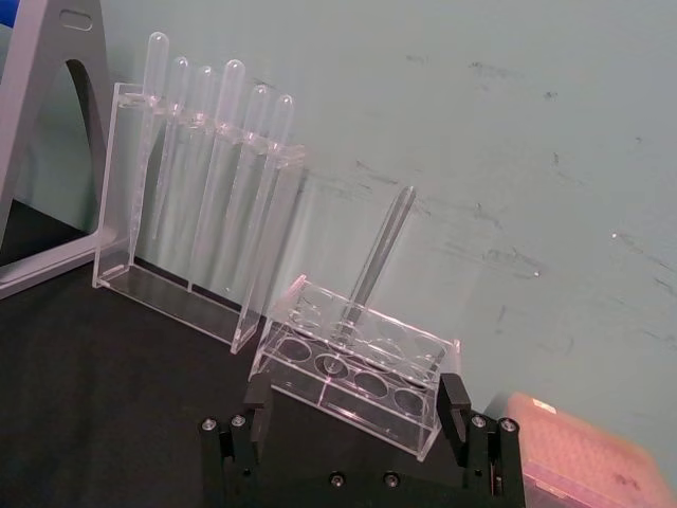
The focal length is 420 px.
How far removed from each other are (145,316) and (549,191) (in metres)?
0.355

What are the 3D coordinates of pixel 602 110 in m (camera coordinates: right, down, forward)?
(0.191, -0.103, 0.296)

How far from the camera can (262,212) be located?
392mm

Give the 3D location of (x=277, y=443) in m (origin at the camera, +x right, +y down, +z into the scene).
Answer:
(-0.042, 0.137, 0.299)

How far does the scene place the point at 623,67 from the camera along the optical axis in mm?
284

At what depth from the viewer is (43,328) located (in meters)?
0.322

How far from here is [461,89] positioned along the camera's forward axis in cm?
31.7

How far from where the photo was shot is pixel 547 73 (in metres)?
0.298

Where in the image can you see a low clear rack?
[354, 372]

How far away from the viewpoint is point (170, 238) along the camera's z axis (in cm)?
43.3

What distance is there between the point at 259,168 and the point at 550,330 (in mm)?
292

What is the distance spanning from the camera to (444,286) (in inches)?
14.63

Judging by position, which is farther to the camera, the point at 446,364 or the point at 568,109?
the point at 446,364

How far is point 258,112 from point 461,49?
0.527 ft

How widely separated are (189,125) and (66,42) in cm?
10.2

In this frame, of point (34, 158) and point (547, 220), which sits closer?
point (547, 220)

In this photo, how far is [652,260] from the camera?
31.8 centimetres
